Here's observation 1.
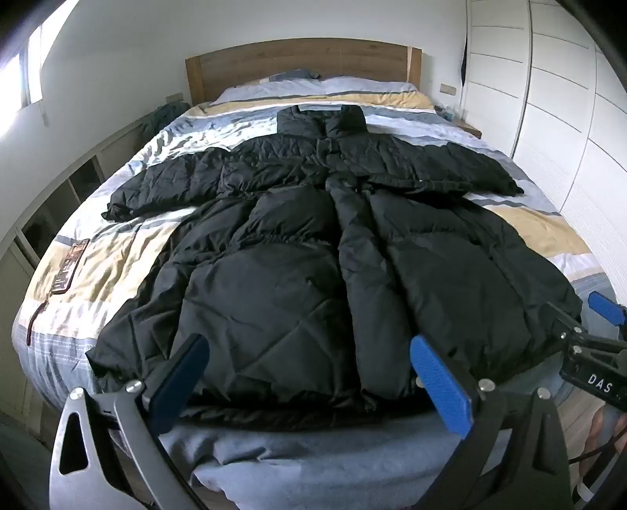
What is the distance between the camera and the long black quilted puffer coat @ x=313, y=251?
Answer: Somewhere near 10.1 inches.
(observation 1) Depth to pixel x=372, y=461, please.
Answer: It's roughly 5.8 inches from the lens.
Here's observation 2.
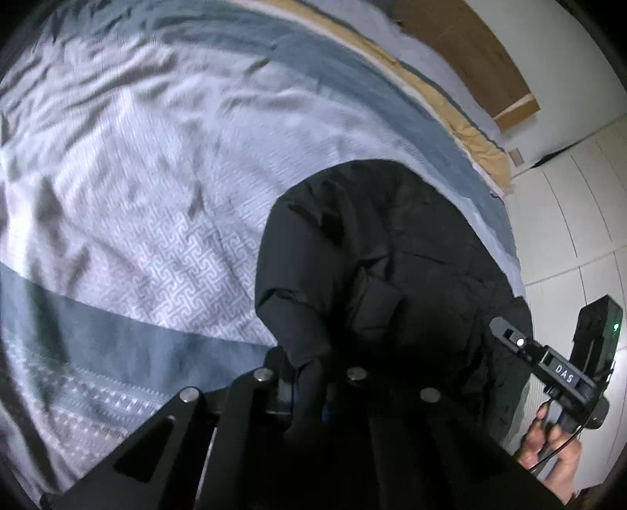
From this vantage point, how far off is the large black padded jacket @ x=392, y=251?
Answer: About 6.6 inches from the camera.
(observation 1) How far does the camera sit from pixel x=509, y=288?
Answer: Close to 8.8 inches.
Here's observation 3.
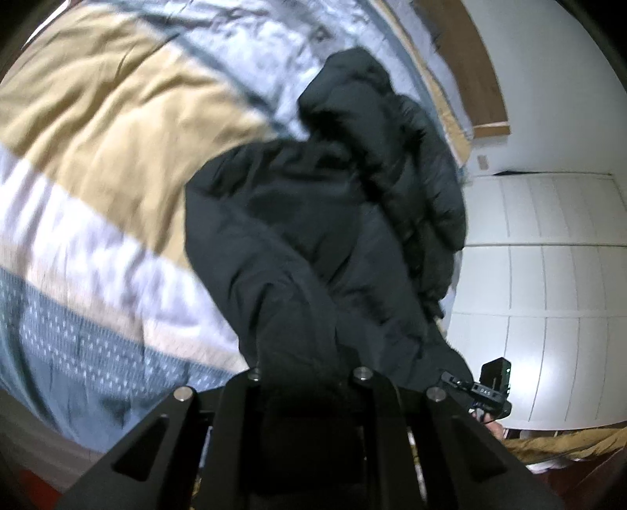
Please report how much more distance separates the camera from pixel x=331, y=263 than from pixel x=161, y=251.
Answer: It's 2.1 inches farther away.
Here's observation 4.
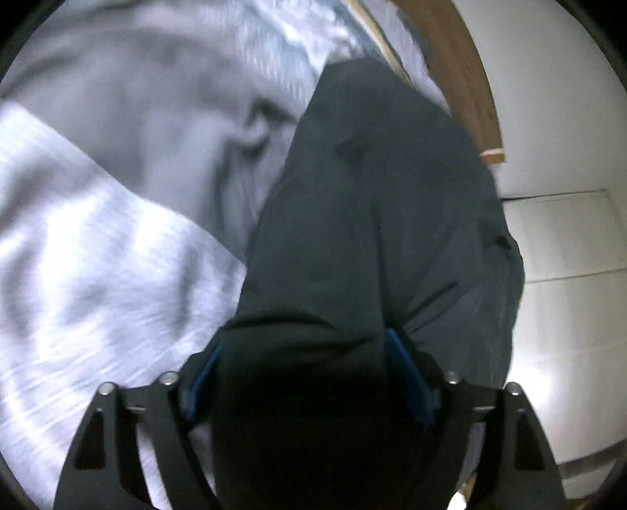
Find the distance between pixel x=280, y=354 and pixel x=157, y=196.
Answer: ~3.5 inches
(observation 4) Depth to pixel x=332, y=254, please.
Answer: Its depth is about 4.3 inches.
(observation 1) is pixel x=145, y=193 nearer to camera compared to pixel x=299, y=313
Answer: no
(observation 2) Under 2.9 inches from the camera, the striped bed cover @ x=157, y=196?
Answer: no
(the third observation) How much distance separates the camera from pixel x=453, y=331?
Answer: Maybe 56.2 inches.
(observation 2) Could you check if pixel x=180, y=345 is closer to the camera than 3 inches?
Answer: no
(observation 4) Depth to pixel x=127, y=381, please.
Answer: I'd say 2.7 inches.
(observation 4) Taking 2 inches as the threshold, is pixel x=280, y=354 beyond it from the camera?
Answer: yes
